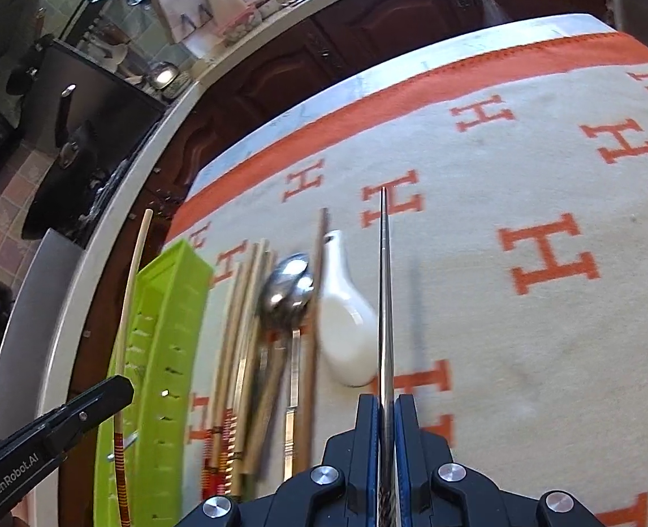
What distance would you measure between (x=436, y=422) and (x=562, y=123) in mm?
225

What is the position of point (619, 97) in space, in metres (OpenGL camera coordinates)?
(0.220, 0.149, -0.178)

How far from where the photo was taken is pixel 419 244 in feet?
0.700

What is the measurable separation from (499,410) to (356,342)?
8.5cm

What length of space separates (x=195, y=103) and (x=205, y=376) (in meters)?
0.806

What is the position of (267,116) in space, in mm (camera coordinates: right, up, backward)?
(-180, 439, -962)

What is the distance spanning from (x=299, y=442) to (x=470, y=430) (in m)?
0.098

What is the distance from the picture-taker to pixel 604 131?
0.565 ft

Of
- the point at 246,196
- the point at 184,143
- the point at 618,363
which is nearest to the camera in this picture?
the point at 618,363

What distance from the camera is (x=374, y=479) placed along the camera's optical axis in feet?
0.234

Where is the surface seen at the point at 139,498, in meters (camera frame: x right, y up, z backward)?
(-0.152, -0.166, -0.193)

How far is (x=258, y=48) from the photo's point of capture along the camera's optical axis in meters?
0.783

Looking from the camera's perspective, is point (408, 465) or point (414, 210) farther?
point (414, 210)

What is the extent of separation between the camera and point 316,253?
10.35 inches

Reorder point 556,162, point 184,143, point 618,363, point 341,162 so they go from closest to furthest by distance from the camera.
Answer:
point 618,363
point 556,162
point 341,162
point 184,143

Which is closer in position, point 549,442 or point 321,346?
point 549,442

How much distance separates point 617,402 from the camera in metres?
0.100

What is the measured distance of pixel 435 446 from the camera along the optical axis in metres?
0.084

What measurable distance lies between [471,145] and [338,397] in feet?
0.660

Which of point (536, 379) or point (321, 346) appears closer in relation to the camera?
point (536, 379)

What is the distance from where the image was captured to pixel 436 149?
254 millimetres

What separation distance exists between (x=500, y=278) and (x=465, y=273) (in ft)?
0.069

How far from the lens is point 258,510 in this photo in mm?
66
